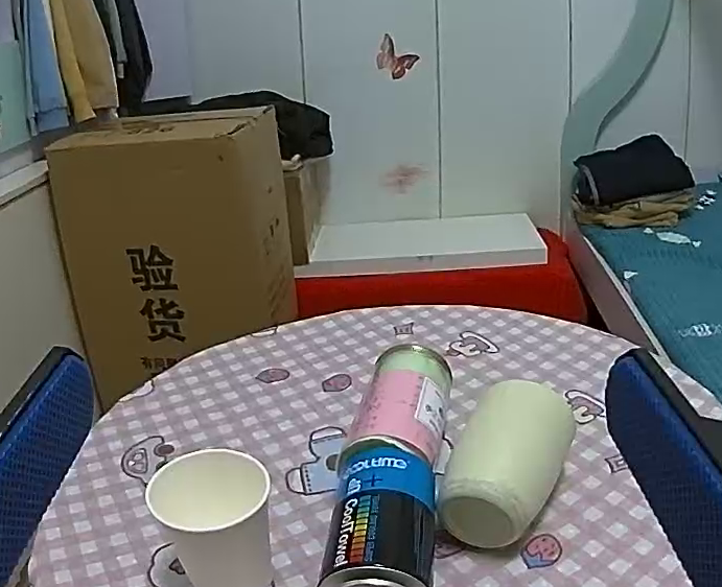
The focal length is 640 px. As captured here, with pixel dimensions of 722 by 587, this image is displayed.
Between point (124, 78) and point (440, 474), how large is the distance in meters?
1.506

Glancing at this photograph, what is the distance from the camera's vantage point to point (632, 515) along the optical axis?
16.16 inches

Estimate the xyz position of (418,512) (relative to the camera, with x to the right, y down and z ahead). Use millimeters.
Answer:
(34, 133, 373)

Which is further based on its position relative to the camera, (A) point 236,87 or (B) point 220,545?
(A) point 236,87

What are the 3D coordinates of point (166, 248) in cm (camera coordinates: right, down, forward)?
(-39.1, -8.5, 126.1)

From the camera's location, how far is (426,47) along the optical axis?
1.743 m

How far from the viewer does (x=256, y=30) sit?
173.6 centimetres

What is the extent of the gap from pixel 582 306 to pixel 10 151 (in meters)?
1.462

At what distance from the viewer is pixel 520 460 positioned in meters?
0.395

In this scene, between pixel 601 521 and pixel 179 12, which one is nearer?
pixel 601 521

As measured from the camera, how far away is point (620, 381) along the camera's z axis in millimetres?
115

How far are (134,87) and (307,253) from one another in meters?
0.674

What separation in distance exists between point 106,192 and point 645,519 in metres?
1.138

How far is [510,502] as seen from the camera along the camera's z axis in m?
0.375

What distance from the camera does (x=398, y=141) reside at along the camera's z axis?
1864 mm

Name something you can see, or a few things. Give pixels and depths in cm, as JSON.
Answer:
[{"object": "pale cylinder", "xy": [508, 463], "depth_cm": 39.1}]

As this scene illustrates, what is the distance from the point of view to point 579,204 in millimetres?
1742

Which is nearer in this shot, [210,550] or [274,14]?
[210,550]
